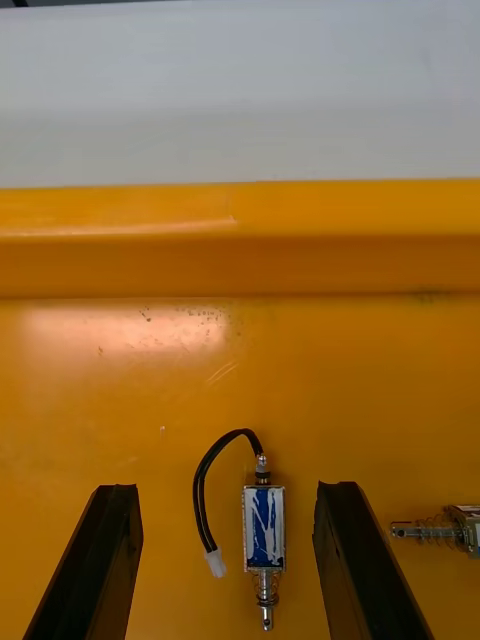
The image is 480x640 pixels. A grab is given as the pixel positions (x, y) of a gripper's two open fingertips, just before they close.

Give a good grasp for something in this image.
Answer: [[214, 524], [313, 524]]

